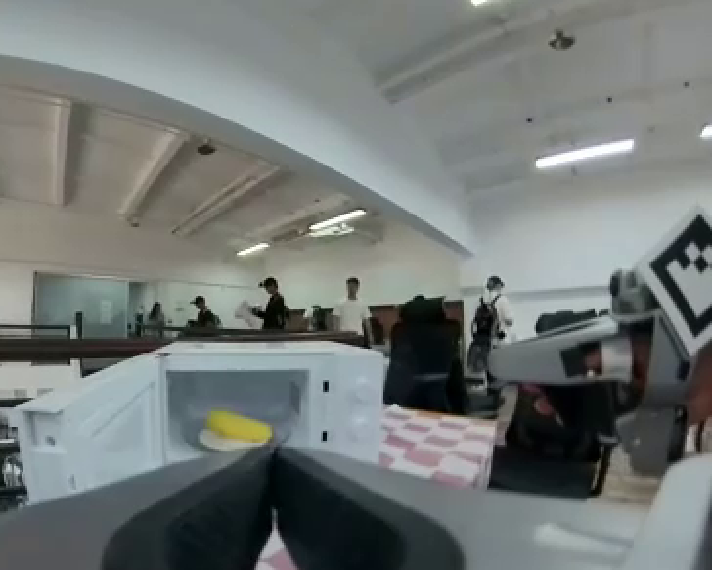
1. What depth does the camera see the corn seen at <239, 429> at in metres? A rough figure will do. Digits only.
0.5
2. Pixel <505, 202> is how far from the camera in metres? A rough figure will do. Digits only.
5.0
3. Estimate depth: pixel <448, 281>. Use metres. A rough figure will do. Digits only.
5.2
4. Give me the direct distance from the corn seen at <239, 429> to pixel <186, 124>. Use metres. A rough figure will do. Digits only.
1.6
